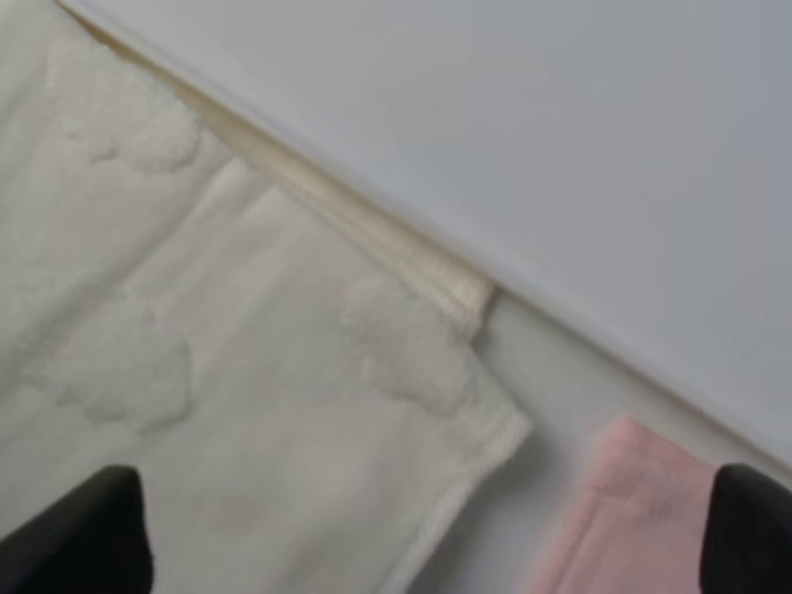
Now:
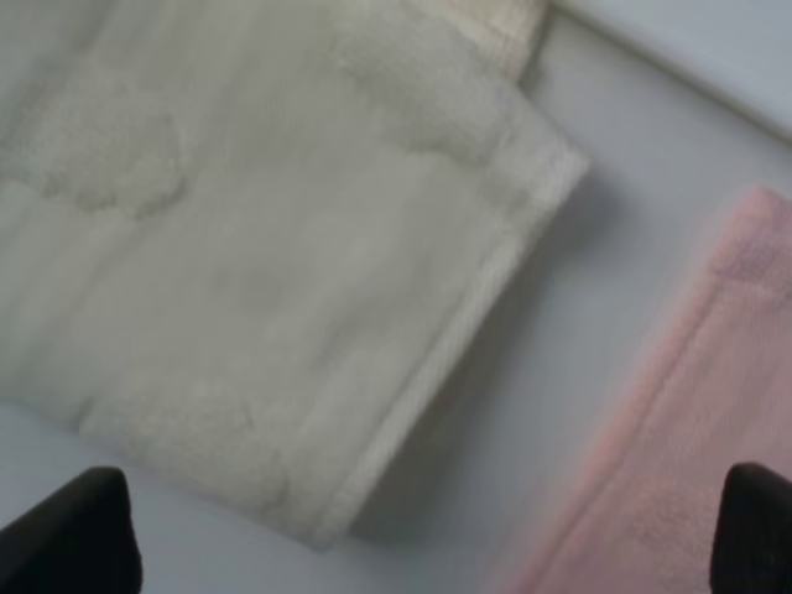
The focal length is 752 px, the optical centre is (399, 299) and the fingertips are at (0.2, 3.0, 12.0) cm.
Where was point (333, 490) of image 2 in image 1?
out of view
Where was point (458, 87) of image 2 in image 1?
[437, 354]
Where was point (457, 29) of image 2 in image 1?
[433, 301]
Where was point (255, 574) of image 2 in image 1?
out of view
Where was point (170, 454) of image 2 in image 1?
out of view
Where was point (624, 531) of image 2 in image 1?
out of view
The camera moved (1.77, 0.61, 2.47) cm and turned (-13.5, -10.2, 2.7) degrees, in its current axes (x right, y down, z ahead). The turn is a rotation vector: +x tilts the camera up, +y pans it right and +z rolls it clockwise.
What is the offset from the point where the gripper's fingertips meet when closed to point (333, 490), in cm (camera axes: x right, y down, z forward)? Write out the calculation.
Same point in image 1: out of view, so can't triangulate
Estimated depth ≈ 16.9 cm
Right of the camera = (x − centre x) × depth ÷ focal length = (333 − 399) × 16.9 ÷ 752 = -1.5 cm
Down from the camera = (y − centre y) × depth ÷ focal length = (490 − 299) × 16.9 ÷ 752 = 4.3 cm
Offset = (right, down, depth) − fingertips = (-1.5, 4.3, 16.9) − (0.2, 3.0, 12.0) = (-1.7, 1.3, 4.9) cm
Between the fingers? no
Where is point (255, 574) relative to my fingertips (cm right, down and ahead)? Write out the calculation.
Same point in image 1: out of view, so can't triangulate
Estimated depth ≈ 18.1 cm
Right of the camera = (x − centre x) × depth ÷ focal length = (255 − 399) × 18.1 ÷ 752 = -3.5 cm
Down from the camera = (y − centre y) × depth ÷ focal length = (574 − 299) × 18.1 ÷ 752 = 6.6 cm
Offset = (right, down, depth) − fingertips = (-3.5, 6.6, 18.1) − (0.2, 3.0, 12.0) = (-3.7, 3.6, 6.1) cm
Between the fingers? no
